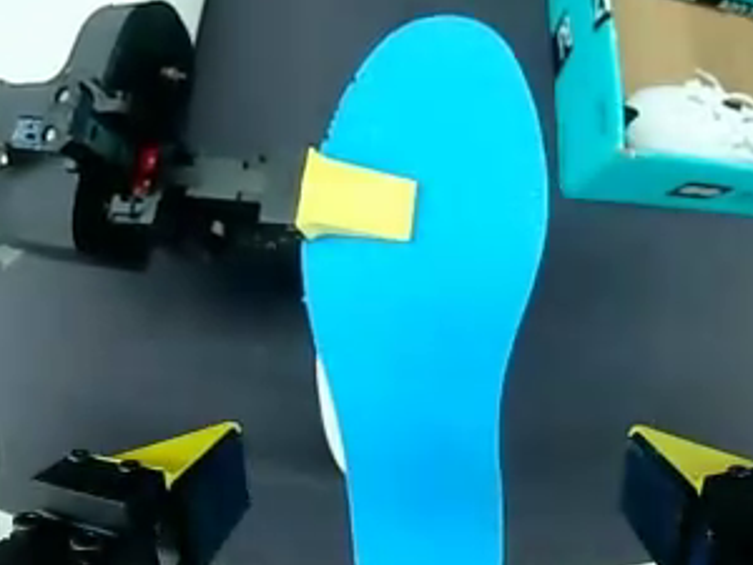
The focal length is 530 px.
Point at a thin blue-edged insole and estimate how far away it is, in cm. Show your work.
Pixel: (415, 320)
Edge pixels: (310, 313), (514, 339)
Size in the image = sqrt((514 - 310)^2 + (339 - 313)^2) = 206 px
Physical size ≈ 7.3 cm
Depth = focal length * physical size / size in the image = 530 * 7.3 / 206 = 18.8 cm
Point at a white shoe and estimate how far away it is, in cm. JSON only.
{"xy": [694, 119], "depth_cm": 48.3}
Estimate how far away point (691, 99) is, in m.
0.49
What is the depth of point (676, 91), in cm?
50.1
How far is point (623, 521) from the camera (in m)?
0.50
